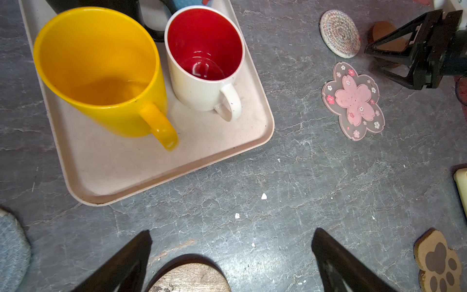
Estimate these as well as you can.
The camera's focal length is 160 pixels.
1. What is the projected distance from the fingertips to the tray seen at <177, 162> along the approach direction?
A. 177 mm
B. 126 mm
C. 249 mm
B.
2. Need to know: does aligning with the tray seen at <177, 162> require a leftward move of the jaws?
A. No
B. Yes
B.
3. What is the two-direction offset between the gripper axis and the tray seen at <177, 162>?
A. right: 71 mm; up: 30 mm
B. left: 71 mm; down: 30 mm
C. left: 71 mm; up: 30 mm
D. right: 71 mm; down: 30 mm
B.
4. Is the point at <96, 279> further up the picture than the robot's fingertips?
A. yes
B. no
B.
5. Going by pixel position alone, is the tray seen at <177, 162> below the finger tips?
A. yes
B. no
B.
